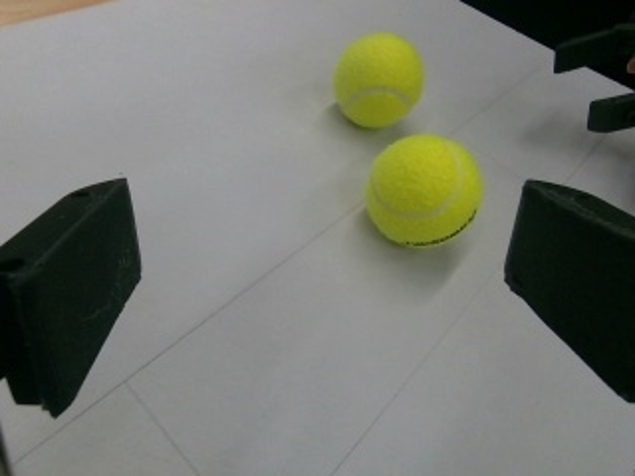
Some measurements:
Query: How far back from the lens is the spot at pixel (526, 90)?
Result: The depth is 437 mm.
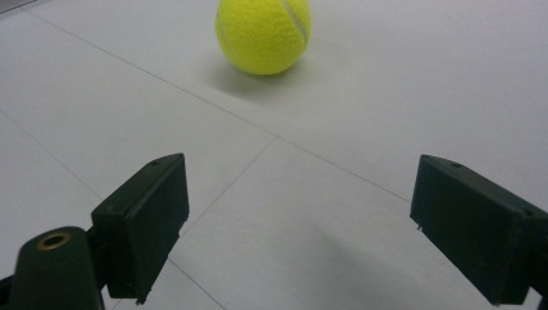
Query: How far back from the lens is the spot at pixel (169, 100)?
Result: The depth is 207 mm.
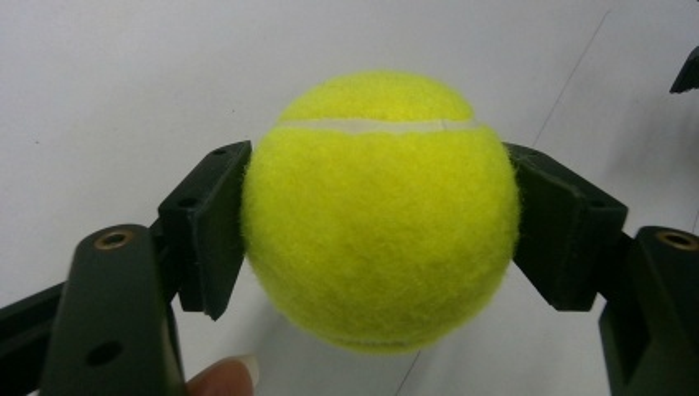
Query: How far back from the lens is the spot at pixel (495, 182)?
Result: The depth is 82 mm.
